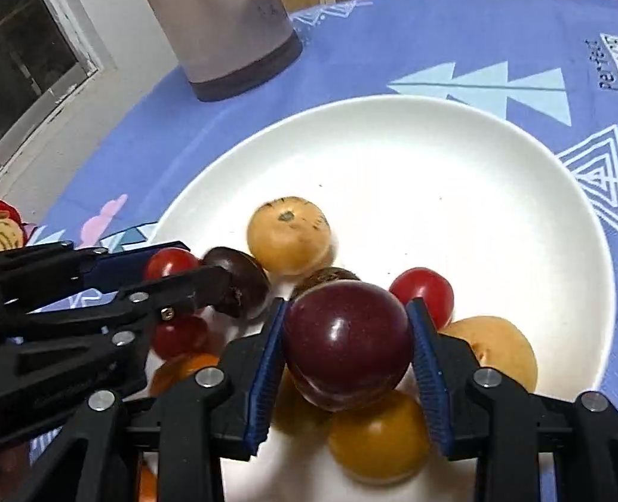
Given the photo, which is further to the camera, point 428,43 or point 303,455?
point 428,43

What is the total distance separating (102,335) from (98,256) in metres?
0.071

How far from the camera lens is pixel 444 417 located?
0.224 ft

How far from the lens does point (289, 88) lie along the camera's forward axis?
0.363 m

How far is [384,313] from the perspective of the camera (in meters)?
0.099

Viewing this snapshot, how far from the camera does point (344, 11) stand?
447mm

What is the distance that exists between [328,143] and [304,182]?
0.032 meters

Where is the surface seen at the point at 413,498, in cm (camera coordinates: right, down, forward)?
(3.6, 9.6, 11.3)

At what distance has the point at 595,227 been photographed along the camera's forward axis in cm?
12.2

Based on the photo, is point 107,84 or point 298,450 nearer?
point 298,450

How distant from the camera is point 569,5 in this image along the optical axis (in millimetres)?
299

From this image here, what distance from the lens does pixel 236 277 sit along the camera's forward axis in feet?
0.569

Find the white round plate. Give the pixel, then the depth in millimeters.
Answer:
(532, 207), 160 millimeters

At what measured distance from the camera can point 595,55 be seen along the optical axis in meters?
0.234

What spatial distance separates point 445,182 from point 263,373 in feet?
0.538

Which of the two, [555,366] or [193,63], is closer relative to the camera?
[555,366]

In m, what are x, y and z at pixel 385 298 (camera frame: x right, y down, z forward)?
(0.022, 0.014, 0.105)

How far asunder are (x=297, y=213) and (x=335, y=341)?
10.4 centimetres
